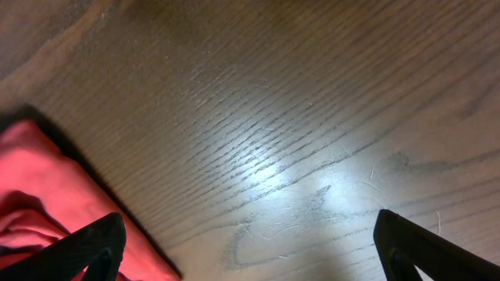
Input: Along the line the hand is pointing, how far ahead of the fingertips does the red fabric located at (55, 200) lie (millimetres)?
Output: 100mm
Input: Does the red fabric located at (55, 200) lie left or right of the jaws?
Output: left
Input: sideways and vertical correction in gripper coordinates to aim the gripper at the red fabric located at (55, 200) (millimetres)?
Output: left 165mm / down 65mm
